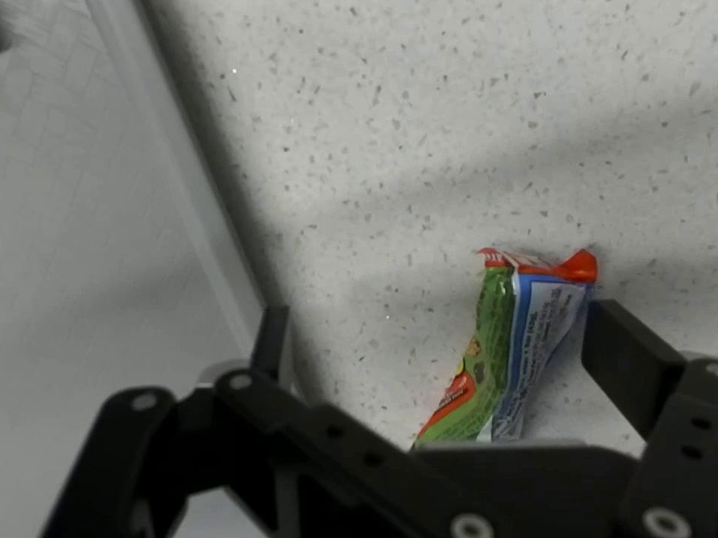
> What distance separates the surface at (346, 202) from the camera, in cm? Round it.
21
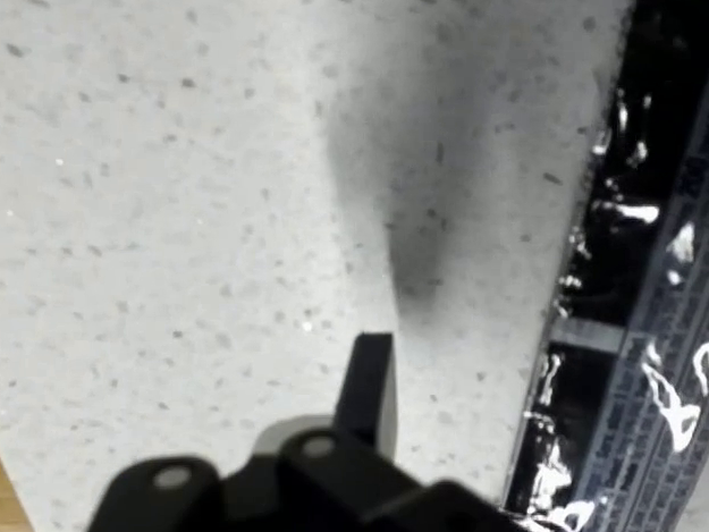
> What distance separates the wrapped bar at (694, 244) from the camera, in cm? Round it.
13
